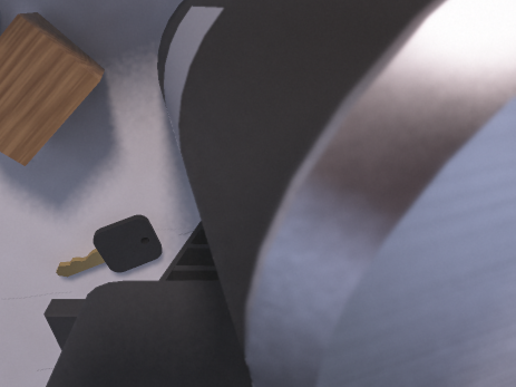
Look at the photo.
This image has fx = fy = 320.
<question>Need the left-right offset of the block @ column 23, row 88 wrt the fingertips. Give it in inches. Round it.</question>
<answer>3 in to the left</answer>
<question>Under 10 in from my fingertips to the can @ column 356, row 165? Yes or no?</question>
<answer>yes</answer>
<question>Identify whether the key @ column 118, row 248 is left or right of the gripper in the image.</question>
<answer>left</answer>
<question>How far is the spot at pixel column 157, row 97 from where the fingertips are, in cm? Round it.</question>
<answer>6 cm</answer>
